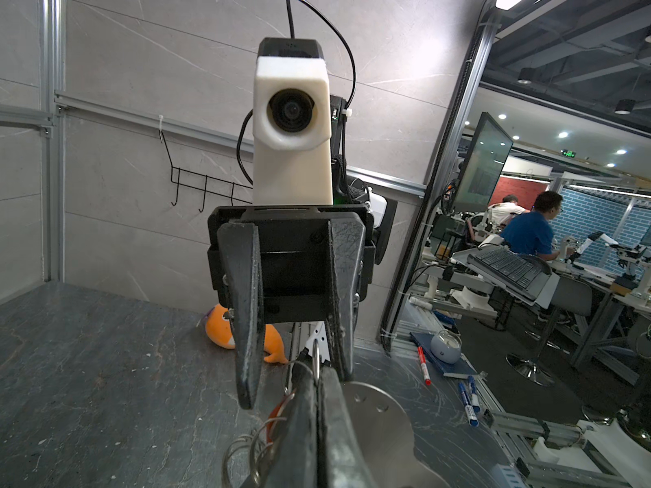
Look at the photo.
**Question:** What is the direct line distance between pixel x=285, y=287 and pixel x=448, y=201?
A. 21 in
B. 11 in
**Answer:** A.

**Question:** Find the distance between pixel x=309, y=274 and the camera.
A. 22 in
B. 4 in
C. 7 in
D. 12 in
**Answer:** C.

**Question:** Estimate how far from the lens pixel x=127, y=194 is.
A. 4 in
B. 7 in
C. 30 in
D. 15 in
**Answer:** C.

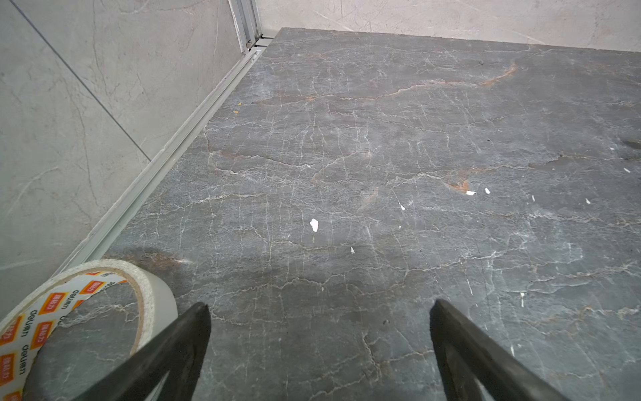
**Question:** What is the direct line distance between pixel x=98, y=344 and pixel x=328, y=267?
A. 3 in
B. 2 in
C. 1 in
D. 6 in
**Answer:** D.

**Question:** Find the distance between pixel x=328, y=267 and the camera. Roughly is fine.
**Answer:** 6 in

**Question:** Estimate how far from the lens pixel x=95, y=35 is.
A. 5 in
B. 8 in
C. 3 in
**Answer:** B.

